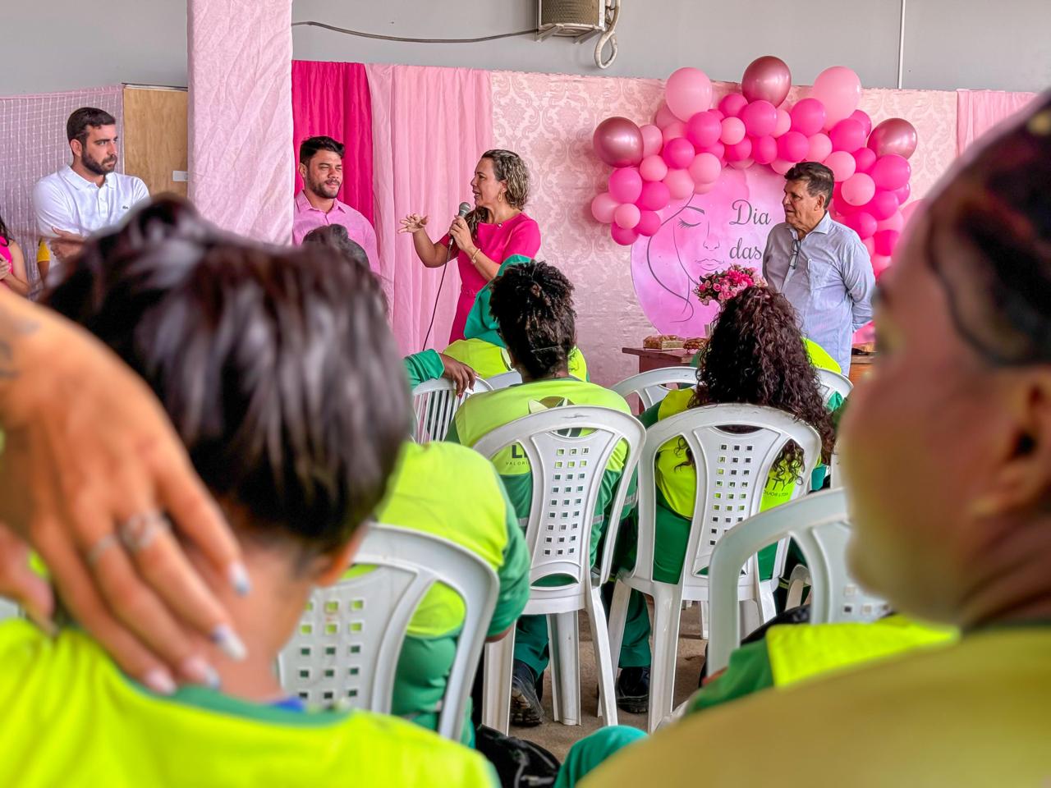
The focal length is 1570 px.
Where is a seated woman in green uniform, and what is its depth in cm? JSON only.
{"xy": [541, 387], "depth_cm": 419.0}
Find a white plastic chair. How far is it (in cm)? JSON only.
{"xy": [562, 548], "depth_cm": 417.0}
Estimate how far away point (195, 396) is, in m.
2.343
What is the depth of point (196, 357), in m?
2.343
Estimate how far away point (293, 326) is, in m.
2.350
